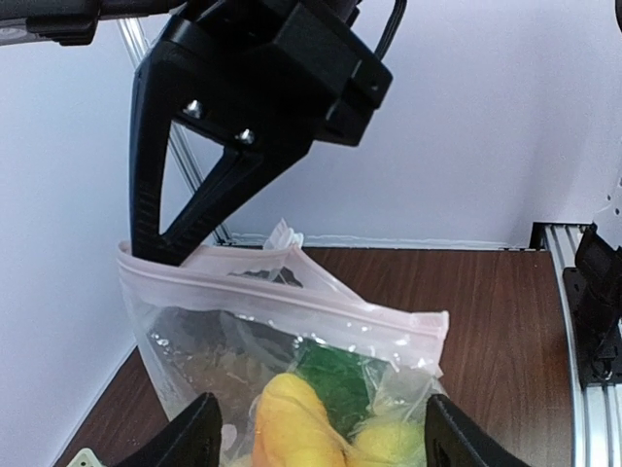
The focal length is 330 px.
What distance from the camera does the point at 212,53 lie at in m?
0.084

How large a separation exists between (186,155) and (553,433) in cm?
80.3

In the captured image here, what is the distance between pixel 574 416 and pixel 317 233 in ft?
1.871

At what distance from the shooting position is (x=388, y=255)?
57.0cm

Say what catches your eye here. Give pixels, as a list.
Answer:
- pinkish zipper [292,304]

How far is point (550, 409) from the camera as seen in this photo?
0.274 metres

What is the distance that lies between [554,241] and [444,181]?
226 mm

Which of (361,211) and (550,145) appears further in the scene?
(361,211)

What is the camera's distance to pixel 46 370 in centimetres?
39.9

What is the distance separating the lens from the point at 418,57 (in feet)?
1.350

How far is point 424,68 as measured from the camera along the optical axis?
0.419m

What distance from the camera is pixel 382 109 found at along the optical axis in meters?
0.483

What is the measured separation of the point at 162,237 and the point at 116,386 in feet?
1.774

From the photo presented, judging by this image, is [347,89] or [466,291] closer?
[347,89]

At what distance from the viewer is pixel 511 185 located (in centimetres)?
47.9

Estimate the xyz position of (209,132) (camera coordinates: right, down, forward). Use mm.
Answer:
(-37, -37, 101)

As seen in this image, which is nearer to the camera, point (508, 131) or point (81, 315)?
point (508, 131)

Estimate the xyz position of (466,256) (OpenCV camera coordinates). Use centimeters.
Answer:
(24.8, 2.1, 51.0)
